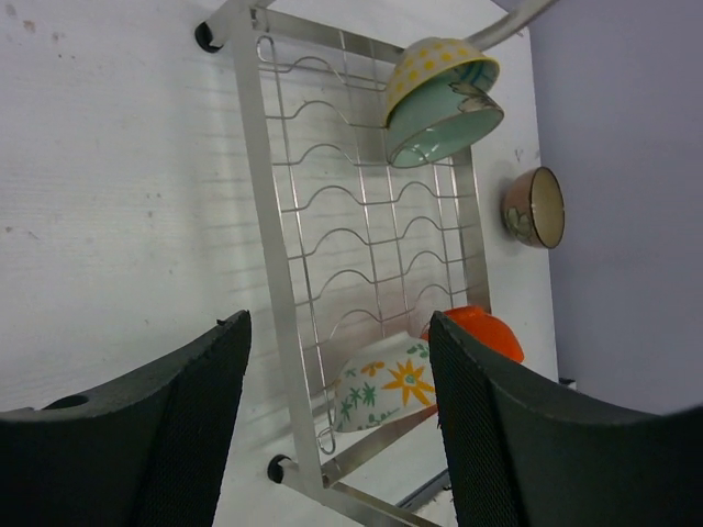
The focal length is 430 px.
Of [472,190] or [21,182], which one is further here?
[472,190]

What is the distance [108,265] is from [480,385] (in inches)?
11.42

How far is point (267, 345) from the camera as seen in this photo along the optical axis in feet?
1.25

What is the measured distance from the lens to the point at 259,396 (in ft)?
1.23

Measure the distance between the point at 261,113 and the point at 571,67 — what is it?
2.434 feet

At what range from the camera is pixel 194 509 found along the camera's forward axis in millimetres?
97

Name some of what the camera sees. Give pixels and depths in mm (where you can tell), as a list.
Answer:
- patterned bowl [390, 384]: 319 mm
- orange-red bowl [478, 331]

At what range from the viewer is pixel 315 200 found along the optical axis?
429 mm

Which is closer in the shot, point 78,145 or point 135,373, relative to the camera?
point 135,373

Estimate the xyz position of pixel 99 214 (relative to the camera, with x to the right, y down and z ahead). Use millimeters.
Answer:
(-180, -36, 295)

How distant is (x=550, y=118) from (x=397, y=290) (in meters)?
0.57

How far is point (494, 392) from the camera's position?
81 mm

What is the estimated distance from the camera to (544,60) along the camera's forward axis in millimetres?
838

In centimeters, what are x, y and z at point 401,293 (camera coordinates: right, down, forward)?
(5.1, 3.2, 51.5)

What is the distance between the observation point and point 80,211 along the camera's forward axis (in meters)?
0.29

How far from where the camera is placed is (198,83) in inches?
13.72

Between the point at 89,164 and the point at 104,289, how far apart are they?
0.09 meters

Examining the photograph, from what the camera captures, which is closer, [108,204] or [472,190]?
[108,204]
